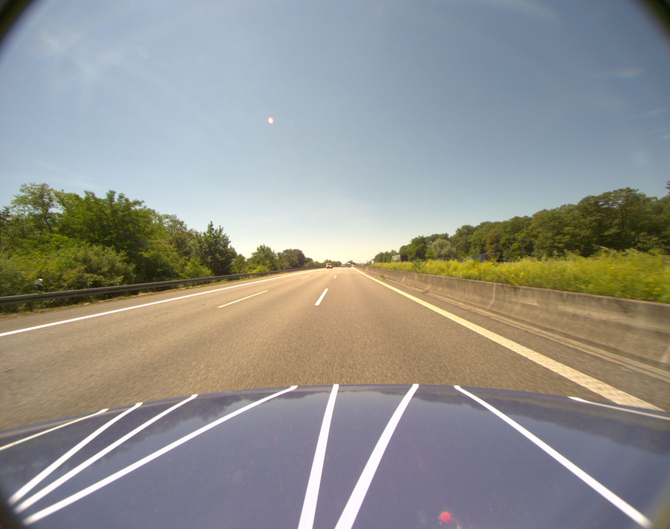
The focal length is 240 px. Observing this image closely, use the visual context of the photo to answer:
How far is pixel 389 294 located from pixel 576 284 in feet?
24.4

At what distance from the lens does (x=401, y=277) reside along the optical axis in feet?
59.1

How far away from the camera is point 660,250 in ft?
195

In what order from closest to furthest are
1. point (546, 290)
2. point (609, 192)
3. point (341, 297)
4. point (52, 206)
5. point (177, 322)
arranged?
1. point (546, 290)
2. point (177, 322)
3. point (341, 297)
4. point (52, 206)
5. point (609, 192)

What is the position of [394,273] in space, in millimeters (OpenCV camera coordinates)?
(5096, 530, 20601)

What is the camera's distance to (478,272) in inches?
382

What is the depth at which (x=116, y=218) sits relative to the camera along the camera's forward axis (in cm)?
1701

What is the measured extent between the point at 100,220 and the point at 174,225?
144 ft

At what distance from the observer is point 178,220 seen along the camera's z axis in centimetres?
5604

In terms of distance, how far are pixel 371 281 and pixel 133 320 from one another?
15881 mm

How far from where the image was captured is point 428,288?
38.8ft

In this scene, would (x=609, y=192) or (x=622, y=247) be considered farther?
(x=609, y=192)

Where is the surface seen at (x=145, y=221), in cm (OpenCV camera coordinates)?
(-1520, -365, 1869)

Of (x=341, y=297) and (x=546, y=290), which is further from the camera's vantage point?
(x=341, y=297)

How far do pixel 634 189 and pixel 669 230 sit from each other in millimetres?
13808

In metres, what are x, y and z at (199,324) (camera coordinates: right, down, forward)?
(-4.07, 1.70, 7.03)

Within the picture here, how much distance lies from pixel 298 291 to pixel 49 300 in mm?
10720

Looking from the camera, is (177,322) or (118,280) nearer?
(177,322)

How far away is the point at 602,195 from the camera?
6855 centimetres

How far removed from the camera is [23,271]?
1158 centimetres

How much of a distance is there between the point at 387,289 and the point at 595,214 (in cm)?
9318

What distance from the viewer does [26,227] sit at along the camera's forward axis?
113 feet

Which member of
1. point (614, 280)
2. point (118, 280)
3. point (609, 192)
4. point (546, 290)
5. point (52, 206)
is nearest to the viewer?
point (614, 280)
